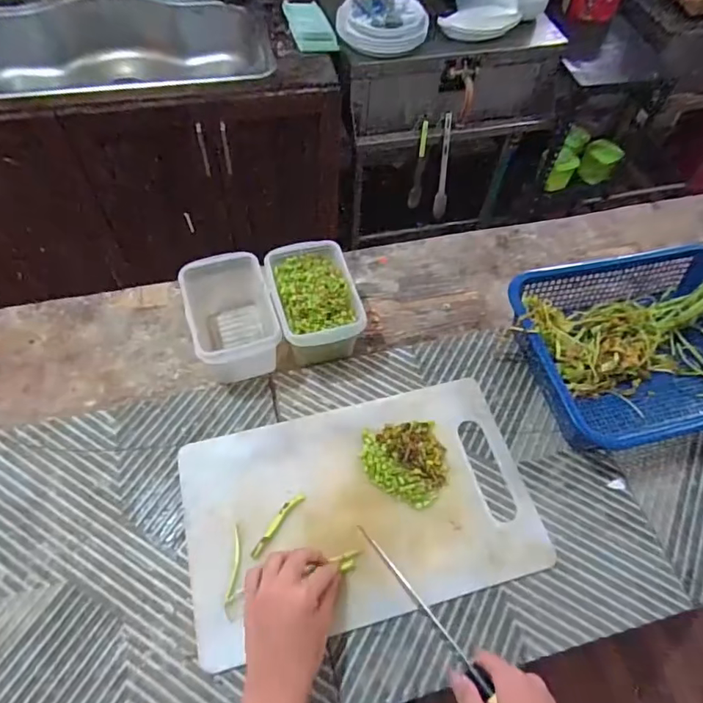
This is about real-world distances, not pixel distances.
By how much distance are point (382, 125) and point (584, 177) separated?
2.164 ft

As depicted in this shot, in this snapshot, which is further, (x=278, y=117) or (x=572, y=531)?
(x=278, y=117)

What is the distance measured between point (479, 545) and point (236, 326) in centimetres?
43.7

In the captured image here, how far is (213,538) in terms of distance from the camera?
575mm

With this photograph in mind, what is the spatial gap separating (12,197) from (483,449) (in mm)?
1363

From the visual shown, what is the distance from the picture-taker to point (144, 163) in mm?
1331

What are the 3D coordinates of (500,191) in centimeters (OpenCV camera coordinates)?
(46.4, -50.1, 159.5)

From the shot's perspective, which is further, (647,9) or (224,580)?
(647,9)

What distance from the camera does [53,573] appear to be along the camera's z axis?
1.822 feet

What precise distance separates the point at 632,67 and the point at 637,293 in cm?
112.2

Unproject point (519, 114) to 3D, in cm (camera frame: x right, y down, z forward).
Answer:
(47.8, -67.3, 144.8)

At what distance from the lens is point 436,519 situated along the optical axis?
1.944 feet

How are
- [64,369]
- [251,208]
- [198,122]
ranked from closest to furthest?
[64,369] → [198,122] → [251,208]

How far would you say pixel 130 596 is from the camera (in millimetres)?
545

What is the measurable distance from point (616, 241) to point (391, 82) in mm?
756

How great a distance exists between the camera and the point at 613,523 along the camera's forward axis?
600 mm

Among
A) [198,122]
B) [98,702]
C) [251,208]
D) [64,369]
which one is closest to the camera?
[98,702]

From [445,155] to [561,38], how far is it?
1.288ft

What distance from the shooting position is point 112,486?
1.998 ft

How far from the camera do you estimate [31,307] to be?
29.39 inches

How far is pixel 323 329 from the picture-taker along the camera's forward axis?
2.084 feet

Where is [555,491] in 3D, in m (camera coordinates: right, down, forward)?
(0.247, 0.169, 0.617)

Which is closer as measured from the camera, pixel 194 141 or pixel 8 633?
pixel 8 633
